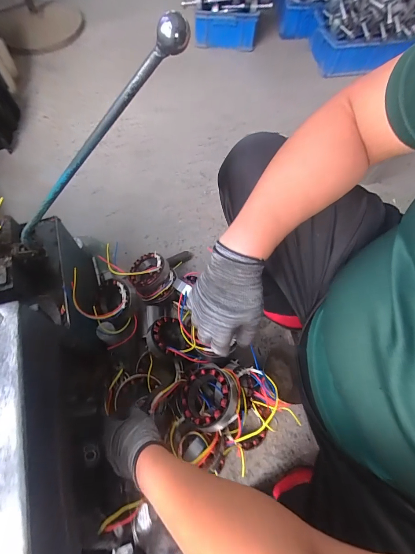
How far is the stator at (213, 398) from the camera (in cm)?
57.7
